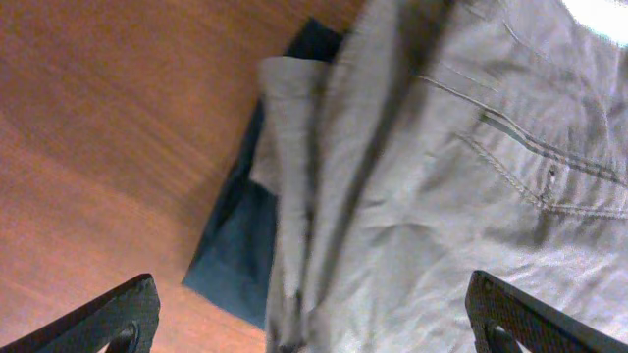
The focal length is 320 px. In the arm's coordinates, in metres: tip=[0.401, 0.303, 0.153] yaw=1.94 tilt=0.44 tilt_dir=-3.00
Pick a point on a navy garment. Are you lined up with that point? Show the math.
Navy garment: at (240, 249)
Spot straight below the gripper: (292, 214)
Offset right in the image ~ -0.039 m
Offset up in the image ~ -0.026 m
Image right, in the arm's axes = (cos(yaw), sin(yaw)) = (cos(1.94), sin(1.94)) = (-0.361, 0.933)
Image up, in the arm's axes = (-sin(yaw), cos(yaw)) = (-0.933, -0.361)
Move = offset right * image right + offset up * image up = -0.039 * (-0.361, 0.933) + (-0.026) * (-0.933, -0.361) = (0.038, -0.027) m
New position = tip + move = (0.401, 0.303) + (0.038, -0.027) = (0.439, 0.276) m
Distance to move = sqrt(0.038**2 + (-0.027)**2) = 0.047 m
Lined up (within 0.02 m)? 0.047 >= 0.02, so no
